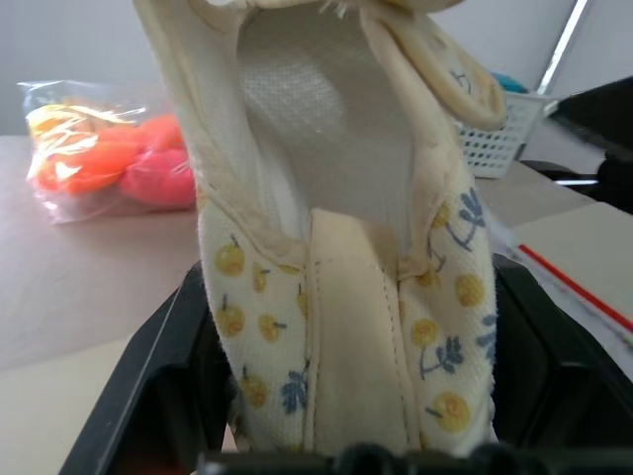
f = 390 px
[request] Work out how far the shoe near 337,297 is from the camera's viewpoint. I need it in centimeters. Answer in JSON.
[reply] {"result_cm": 6}
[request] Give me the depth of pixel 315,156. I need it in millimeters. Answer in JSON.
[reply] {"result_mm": 100}
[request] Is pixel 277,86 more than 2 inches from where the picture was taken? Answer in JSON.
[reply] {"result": true}
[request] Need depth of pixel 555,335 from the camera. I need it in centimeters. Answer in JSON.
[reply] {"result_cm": 6}
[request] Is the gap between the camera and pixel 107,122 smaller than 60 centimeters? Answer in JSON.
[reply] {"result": true}
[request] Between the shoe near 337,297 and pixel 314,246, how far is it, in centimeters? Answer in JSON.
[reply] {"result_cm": 1}
